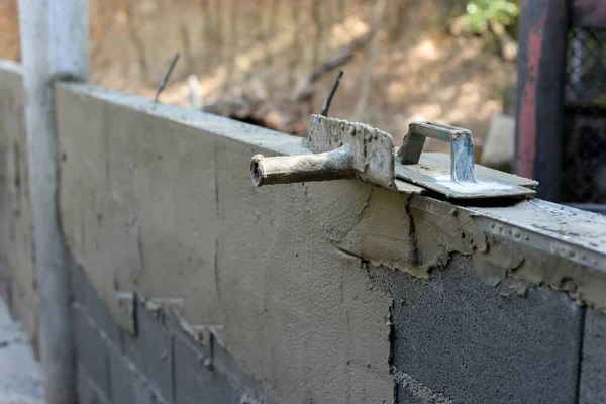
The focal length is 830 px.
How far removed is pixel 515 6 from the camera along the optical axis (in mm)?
8969

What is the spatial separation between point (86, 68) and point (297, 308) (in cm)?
269

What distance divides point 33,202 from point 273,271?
2631mm

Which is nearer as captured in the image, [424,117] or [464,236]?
[464,236]

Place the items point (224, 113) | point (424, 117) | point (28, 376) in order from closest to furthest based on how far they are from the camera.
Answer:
point (28, 376)
point (224, 113)
point (424, 117)

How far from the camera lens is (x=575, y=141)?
3.37 m

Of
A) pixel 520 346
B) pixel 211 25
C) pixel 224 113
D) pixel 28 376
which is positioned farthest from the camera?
pixel 211 25

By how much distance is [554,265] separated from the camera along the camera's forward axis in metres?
1.32

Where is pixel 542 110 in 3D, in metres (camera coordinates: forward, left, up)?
(3.20, -0.92, 0.35)

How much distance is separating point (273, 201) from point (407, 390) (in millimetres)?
694

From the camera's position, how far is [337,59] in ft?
37.0

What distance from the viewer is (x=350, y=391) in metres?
1.96

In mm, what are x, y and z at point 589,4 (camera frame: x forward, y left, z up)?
(3061, -1054, 727)

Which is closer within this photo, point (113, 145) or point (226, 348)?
point (226, 348)

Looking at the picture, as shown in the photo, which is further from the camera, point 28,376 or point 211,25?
point 211,25

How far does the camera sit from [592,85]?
3.50m

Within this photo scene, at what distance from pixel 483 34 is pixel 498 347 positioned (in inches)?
435

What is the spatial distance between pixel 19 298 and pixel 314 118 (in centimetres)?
440

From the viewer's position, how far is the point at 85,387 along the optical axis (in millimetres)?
4375

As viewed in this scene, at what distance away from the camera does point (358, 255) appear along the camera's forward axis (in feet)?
6.16

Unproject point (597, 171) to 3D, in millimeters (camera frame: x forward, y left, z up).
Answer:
(3443, -1219, 128)

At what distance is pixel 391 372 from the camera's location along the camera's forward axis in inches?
70.7

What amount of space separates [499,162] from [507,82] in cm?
427
